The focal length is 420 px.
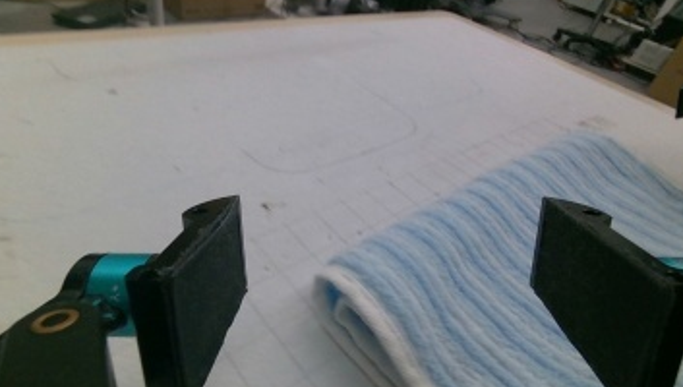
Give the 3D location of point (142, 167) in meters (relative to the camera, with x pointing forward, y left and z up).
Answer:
(0.236, 0.111, 0.014)

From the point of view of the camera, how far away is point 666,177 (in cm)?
34.4

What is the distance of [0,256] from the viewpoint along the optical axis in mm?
174

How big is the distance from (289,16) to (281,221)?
8.166ft

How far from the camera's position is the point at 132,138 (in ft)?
0.838

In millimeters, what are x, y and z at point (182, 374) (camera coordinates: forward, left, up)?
(67, 26, -29)

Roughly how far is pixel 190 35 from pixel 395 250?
0.322 metres

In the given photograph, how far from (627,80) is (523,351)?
3.397m

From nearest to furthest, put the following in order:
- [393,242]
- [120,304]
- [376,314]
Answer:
[120,304], [376,314], [393,242]

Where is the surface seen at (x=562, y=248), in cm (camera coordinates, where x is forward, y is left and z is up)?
(9.1, -4.9, -1.2)

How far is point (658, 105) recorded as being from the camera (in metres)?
0.499

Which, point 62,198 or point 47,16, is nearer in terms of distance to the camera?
point 62,198

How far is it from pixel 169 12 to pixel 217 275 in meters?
2.558

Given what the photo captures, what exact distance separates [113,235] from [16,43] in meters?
0.237

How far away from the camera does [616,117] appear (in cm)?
43.7

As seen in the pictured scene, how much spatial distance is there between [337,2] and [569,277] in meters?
2.604

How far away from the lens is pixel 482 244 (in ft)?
0.726

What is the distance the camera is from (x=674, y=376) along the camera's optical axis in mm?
66

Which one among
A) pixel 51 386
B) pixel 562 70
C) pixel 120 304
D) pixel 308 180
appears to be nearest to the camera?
pixel 51 386

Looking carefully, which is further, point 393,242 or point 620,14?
point 620,14

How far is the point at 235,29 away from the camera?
1.419 feet

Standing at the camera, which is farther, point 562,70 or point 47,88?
point 562,70

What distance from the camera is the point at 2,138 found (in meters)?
0.234
